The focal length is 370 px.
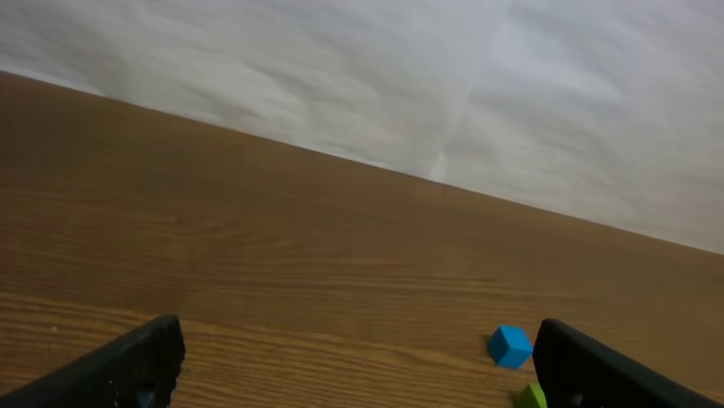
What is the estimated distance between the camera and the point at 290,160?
57.4cm

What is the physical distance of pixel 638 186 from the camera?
0.729 metres

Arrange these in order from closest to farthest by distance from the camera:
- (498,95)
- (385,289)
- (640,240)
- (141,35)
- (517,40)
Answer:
(385,289), (141,35), (517,40), (498,95), (640,240)

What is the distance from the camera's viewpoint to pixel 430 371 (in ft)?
1.040

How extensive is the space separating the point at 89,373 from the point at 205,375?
0.213m

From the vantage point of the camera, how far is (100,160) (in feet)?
1.389

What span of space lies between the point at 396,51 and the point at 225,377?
19.55 inches

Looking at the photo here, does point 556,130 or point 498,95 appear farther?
point 556,130

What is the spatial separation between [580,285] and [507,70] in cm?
34.8

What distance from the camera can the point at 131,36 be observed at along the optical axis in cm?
52.8

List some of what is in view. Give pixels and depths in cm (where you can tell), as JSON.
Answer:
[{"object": "blue cube", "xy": [510, 347], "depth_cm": 33.8}, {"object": "green cube", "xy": [532, 396]}]

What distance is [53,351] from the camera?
0.777 feet

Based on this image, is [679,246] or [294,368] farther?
[679,246]

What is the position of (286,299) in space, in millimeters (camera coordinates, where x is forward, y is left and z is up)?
(336, 63, -87)

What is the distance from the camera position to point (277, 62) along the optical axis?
1.841ft

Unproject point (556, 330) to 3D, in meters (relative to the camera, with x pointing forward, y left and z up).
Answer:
(0.089, -0.049, -0.030)

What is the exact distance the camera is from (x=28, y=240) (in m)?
0.302

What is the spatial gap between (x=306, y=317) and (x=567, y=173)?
61.0cm
